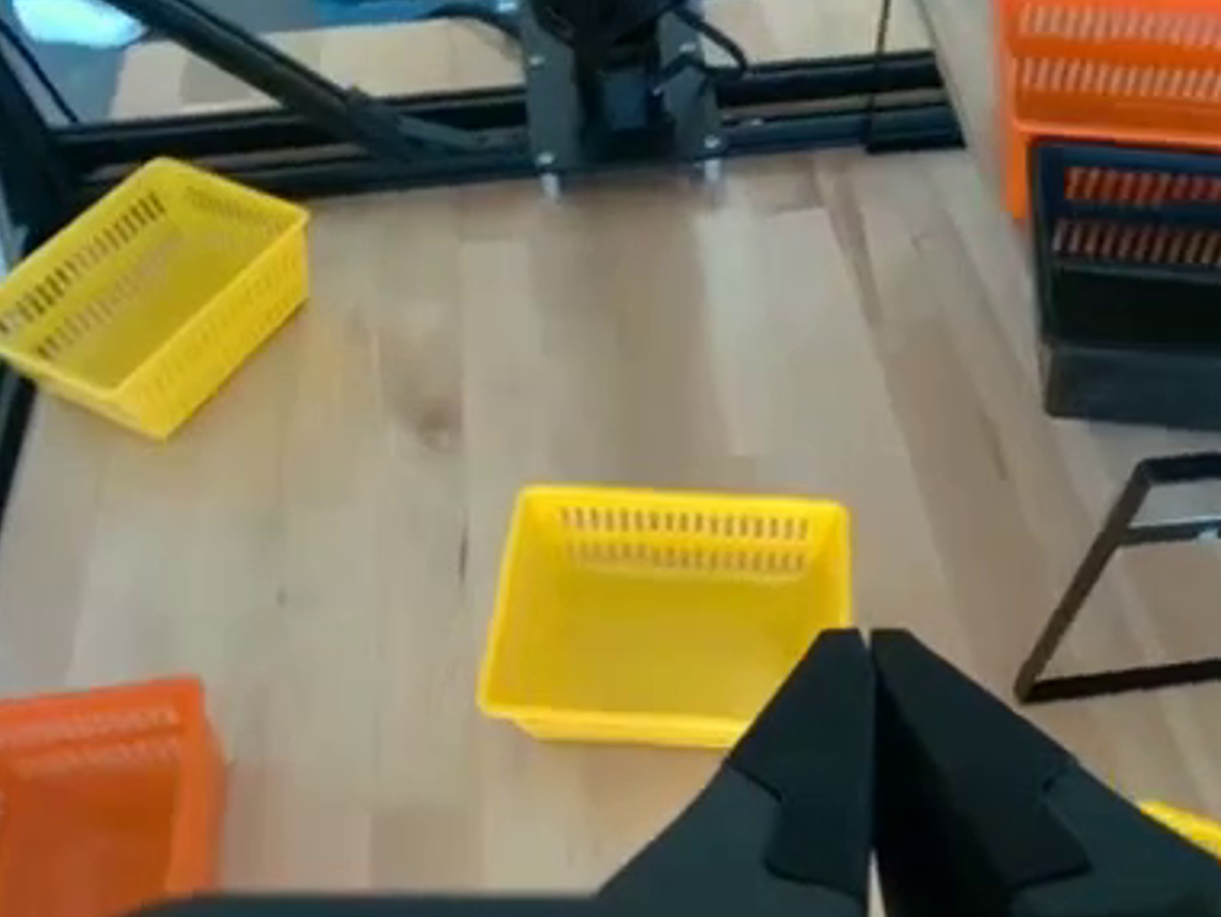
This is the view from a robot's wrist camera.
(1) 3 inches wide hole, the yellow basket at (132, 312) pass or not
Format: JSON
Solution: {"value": false}
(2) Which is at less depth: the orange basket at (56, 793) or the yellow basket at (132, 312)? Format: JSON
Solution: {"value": "orange basket"}
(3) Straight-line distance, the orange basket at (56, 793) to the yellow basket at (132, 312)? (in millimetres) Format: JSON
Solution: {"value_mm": 293}
